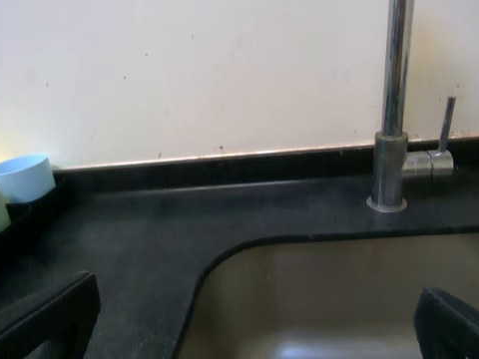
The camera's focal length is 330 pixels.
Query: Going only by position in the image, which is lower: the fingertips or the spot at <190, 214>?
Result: In the image, the fingertips appear lower than the spot at <190, 214>.
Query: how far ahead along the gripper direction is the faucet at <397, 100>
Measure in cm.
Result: Around 30.1 cm forward.
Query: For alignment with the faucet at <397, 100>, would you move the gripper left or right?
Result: Right!
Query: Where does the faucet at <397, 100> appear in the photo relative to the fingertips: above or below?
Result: In the photo, the faucet at <397, 100> is above the fingertips.
